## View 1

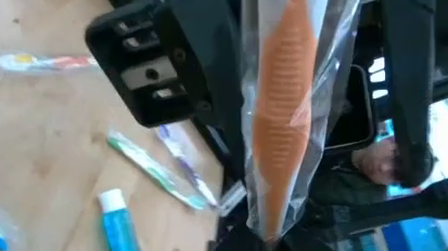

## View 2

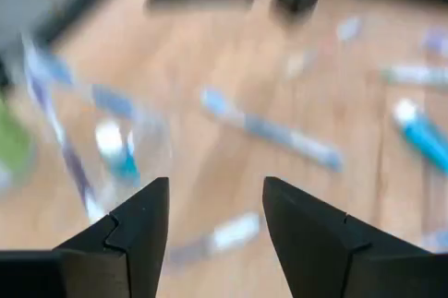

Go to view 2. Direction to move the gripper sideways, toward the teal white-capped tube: right.
